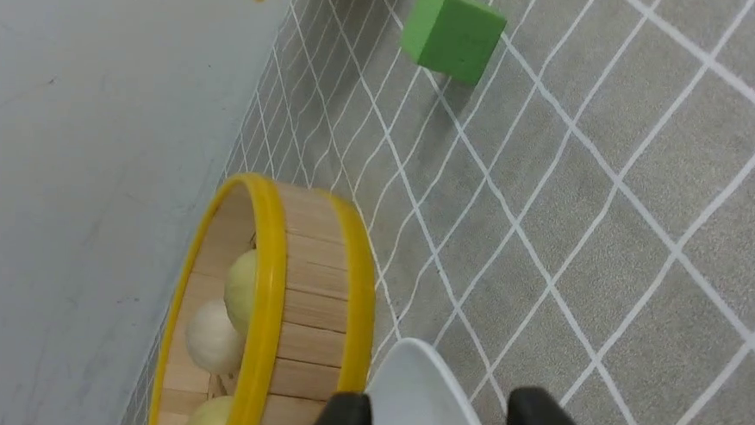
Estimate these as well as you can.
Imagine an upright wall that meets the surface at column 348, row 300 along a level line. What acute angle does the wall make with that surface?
Roughly 3 deg
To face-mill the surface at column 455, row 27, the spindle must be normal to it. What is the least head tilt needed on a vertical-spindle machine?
Roughly 90 deg
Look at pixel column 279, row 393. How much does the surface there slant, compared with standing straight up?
Roughly 3 deg
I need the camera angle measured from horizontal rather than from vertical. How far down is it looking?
Roughly 23 deg
